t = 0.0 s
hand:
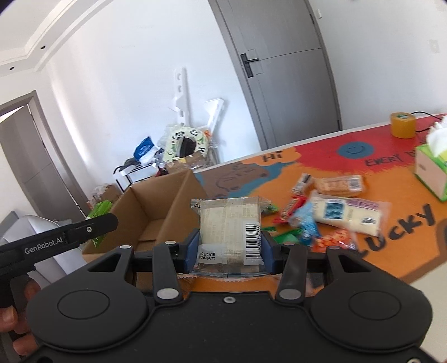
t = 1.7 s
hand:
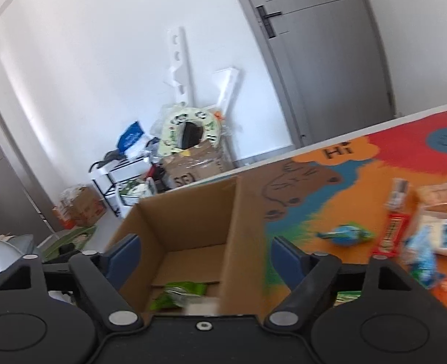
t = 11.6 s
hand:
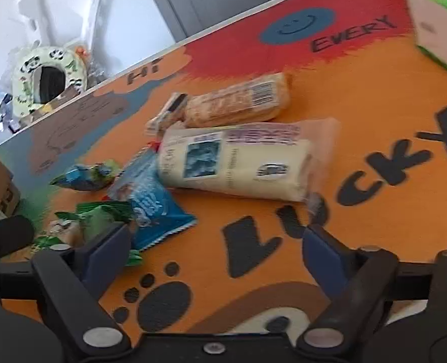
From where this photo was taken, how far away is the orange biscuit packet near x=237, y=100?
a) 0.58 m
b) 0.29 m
b
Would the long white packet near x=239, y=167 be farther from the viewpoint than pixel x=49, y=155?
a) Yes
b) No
b
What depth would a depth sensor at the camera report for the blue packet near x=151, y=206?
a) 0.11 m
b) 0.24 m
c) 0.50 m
b
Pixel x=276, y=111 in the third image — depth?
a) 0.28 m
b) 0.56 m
a
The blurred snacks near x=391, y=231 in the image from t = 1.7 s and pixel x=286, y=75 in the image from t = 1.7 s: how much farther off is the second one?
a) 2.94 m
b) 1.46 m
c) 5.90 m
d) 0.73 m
b
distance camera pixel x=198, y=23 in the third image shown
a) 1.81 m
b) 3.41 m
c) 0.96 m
a
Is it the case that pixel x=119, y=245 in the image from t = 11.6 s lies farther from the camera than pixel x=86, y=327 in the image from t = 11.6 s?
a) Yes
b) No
a
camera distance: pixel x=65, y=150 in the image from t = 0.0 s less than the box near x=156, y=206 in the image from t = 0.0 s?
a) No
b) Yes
a
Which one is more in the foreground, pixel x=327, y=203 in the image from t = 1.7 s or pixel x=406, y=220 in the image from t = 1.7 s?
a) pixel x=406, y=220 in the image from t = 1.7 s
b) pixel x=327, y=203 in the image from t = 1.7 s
a
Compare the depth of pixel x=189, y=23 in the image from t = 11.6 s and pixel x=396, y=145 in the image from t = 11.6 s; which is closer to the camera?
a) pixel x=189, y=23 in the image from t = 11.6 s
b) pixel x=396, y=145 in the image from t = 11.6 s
b
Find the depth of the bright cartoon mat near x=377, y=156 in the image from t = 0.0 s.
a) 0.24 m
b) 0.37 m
b
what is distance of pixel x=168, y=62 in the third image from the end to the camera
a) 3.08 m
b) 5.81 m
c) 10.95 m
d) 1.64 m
d
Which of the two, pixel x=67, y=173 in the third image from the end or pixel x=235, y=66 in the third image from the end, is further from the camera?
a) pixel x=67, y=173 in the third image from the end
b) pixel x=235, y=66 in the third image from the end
a
